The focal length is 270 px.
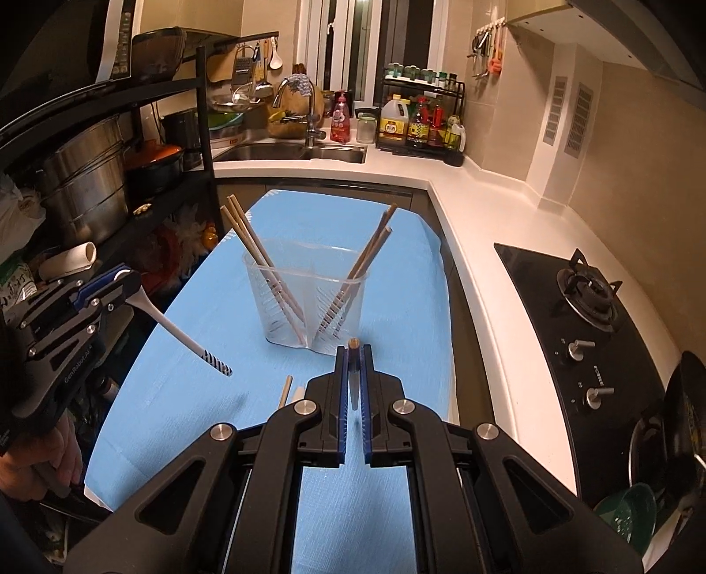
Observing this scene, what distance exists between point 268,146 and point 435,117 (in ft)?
2.802

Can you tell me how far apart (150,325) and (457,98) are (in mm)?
1630

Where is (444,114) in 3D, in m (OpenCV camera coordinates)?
(0.446, -0.858, 1.076)

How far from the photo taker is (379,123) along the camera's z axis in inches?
43.75

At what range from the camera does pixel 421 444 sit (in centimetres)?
6.3

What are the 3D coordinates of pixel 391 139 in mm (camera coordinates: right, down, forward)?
(178, -701, 1125)

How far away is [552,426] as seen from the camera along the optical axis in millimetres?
253

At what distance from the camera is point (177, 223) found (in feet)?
2.935

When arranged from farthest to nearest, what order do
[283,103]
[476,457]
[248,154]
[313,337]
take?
[248,154]
[283,103]
[313,337]
[476,457]

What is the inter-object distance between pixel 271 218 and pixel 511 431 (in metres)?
0.691

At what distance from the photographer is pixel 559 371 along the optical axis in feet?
1.032

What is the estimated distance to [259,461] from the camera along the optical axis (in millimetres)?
55

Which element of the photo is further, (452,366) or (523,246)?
(523,246)

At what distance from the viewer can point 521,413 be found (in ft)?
0.894

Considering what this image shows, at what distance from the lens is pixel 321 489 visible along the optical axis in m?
0.250

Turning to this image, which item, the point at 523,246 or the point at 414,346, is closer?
the point at 414,346

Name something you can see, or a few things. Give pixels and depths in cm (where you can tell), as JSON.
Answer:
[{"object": "clear plastic holder", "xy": [305, 300]}, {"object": "green bowl", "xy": [627, 521]}, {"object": "gas hob", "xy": [587, 304]}, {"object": "chopstick", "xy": [285, 392], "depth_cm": 34.1}]

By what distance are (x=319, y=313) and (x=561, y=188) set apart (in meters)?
1.017
